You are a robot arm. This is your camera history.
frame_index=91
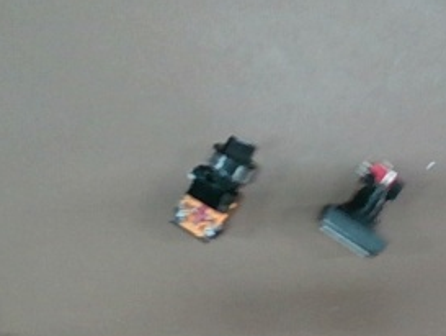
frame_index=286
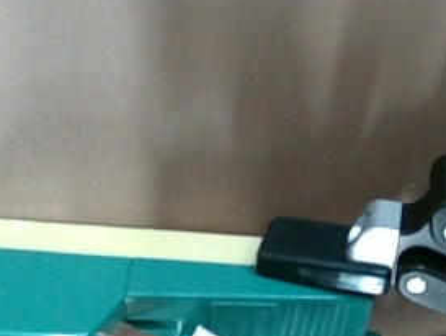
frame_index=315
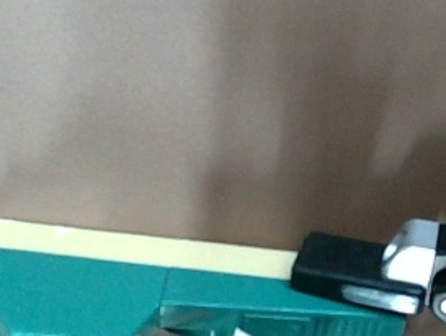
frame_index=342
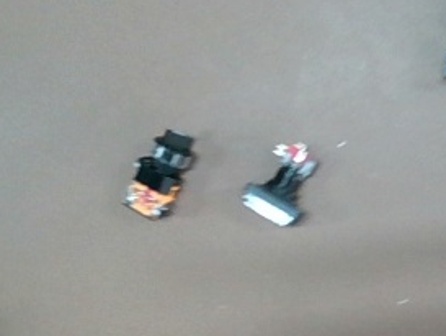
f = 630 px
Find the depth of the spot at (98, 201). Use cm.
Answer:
60.3 centimeters
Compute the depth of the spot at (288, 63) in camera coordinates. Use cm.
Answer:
54.7 centimeters
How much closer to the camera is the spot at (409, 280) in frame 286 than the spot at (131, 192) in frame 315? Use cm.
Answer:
3.0 centimeters
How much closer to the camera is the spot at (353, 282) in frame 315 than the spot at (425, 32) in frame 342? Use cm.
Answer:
34.8 centimeters
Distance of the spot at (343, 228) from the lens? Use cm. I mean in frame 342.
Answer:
53.8 centimeters
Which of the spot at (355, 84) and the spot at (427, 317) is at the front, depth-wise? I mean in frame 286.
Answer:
the spot at (355, 84)
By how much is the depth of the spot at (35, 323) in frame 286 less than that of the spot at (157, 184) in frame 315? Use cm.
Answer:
3.2 centimeters
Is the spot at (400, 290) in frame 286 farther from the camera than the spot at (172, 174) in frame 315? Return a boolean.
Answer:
false
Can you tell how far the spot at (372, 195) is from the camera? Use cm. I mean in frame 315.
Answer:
18.2 centimeters
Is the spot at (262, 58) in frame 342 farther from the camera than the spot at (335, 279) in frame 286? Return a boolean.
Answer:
true
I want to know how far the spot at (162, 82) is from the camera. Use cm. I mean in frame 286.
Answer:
17.1 centimeters
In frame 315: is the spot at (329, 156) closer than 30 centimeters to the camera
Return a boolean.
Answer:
true
